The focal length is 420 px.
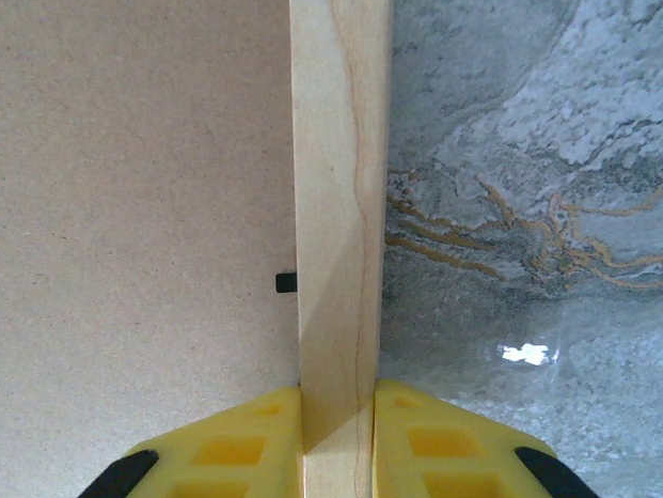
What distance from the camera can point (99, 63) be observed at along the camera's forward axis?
87mm

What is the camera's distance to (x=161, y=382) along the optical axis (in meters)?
0.109

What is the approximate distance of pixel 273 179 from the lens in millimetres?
89

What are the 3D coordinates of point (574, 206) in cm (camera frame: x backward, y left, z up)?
(-7.8, -4.6, 0.8)

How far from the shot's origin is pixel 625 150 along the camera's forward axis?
0.074 m

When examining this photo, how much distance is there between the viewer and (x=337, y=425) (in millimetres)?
87

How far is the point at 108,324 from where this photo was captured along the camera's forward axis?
4.19 inches

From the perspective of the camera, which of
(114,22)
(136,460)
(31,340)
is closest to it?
(136,460)

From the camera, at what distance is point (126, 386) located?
11.2 cm

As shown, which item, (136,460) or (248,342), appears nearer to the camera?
(136,460)

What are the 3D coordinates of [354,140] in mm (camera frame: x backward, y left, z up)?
(-71, -4, 18)

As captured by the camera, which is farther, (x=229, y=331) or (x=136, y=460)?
(x=229, y=331)

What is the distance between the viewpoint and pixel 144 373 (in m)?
0.109

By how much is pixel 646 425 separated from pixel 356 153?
0.087m

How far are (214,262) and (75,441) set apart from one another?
0.248 ft

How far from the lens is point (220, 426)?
7.3 cm

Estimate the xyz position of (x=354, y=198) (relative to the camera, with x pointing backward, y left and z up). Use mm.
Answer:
(-73, -4, 9)

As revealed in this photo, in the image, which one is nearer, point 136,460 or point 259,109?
point 136,460

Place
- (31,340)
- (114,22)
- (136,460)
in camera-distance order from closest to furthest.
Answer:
1. (136,460)
2. (114,22)
3. (31,340)

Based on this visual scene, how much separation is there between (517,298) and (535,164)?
0.028m

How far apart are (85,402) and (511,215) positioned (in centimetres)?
12.0

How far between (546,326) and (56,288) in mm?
117

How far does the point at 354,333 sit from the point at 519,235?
0.038 meters
